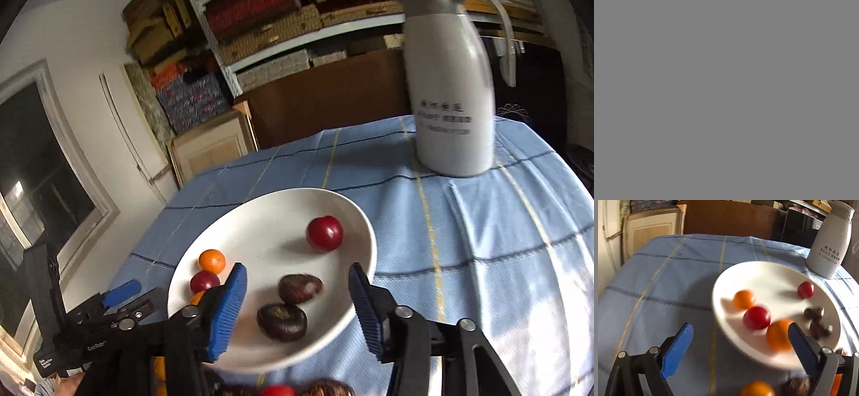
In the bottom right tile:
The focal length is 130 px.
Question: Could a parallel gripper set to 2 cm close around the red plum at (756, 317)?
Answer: no

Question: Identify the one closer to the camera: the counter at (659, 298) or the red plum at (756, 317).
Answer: the red plum

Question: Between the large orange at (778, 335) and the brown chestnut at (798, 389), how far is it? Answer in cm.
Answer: 8.0 cm

